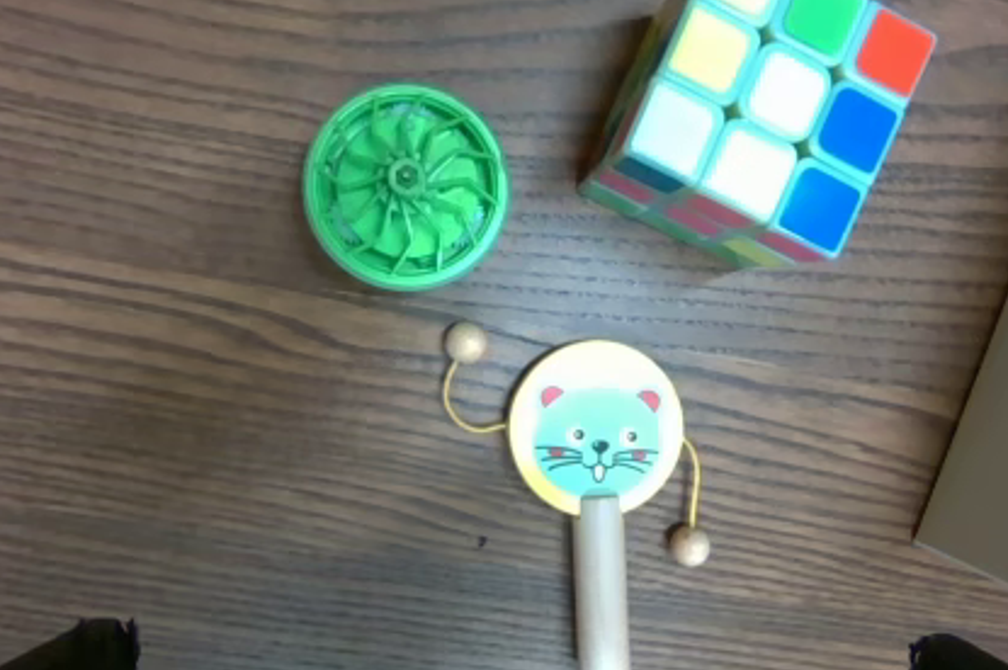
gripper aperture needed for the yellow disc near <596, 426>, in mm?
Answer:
About 50 mm.
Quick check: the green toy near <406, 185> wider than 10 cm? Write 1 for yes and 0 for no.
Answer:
0
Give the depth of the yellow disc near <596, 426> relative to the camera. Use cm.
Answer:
Somewhere near 22 cm.
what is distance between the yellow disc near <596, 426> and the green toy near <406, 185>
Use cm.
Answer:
Somewhere around 8 cm.
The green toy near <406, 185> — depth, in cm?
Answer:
About 20 cm from the camera.
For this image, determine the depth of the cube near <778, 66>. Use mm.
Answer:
Looks like 173 mm.
